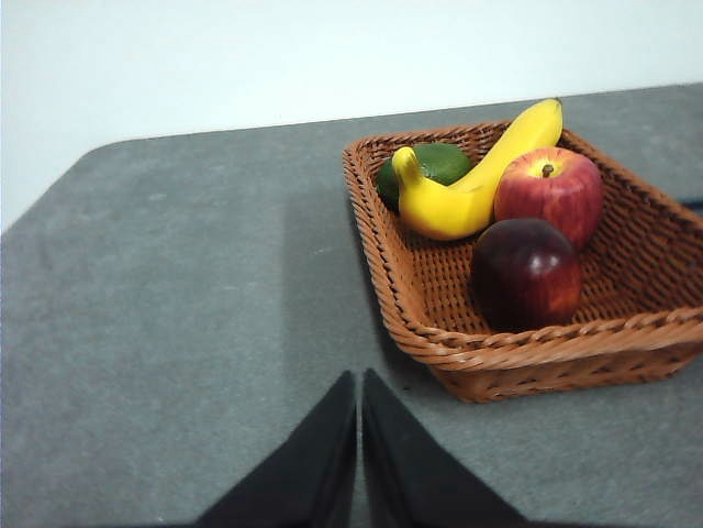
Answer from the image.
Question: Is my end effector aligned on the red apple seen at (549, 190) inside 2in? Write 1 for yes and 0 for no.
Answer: 0

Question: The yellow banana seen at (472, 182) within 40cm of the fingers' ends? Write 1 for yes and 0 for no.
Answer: 1

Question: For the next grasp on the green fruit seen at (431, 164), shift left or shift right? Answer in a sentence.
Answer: To bring the tool in line with the green fruit seen at (431, 164), nudge it right.

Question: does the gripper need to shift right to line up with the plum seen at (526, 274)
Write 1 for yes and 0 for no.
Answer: 1

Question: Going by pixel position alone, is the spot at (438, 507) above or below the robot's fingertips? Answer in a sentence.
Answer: The spot at (438, 507) appears below the robot's fingertips in the shot.

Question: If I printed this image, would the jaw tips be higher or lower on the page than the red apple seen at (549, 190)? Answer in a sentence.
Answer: The jaw tips are lower in the image.

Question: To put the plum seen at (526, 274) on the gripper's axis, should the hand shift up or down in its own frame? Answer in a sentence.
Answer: In the gripper frame, the vertical direction toward the plum seen at (526, 274) is down.

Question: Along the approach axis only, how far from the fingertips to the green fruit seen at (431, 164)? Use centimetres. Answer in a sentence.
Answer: The axial distance from the jaws to the green fruit seen at (431, 164) is 29.8cm.

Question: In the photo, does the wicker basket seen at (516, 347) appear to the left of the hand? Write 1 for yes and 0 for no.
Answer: 0

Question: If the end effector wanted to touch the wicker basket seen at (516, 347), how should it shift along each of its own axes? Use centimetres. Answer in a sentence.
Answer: In the gripper's own frame, the offset from the fingertips to the wicker basket seen at (516, 347) is 6.7cm to the right, 3.8cm down and 8.5cm forward.

